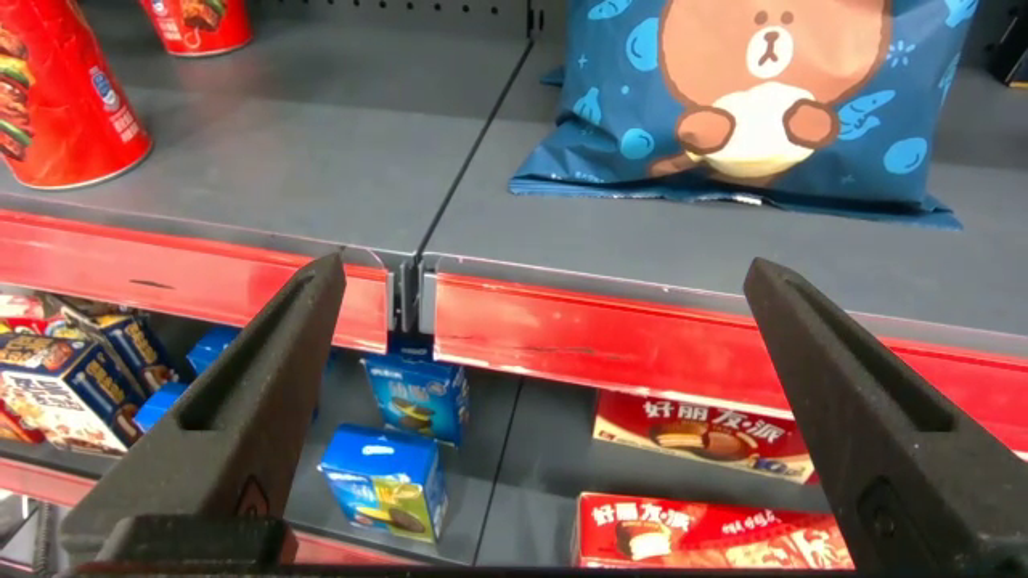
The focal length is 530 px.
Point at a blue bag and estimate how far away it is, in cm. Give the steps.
Pixel: (750, 101)
Edges: (564, 82), (939, 112)
Size in pixels = sqrt((939 - 564)^2 + (112 - 82)^2) = 376 px
Physical size: about 17.2 cm
Distance from the camera = focal length * physical size / size in pixels = 530 * 17.2 / 376 = 24.2 cm
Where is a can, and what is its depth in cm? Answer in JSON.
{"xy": [201, 26], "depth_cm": 40.3}
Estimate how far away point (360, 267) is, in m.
0.250
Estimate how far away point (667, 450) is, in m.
0.605
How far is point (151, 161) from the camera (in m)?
0.302
